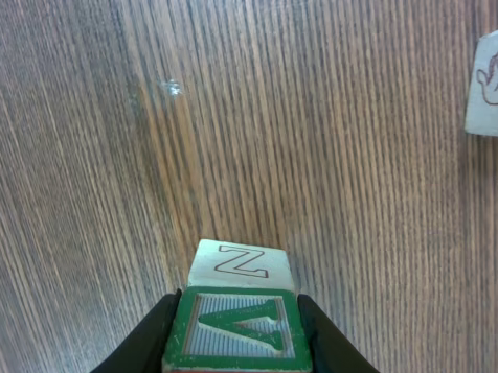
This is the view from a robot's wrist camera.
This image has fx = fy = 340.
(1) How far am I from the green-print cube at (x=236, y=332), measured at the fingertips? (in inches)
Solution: The straight-line distance between the gripper tips and the green-print cube at (x=236, y=332) is 0.9 inches.
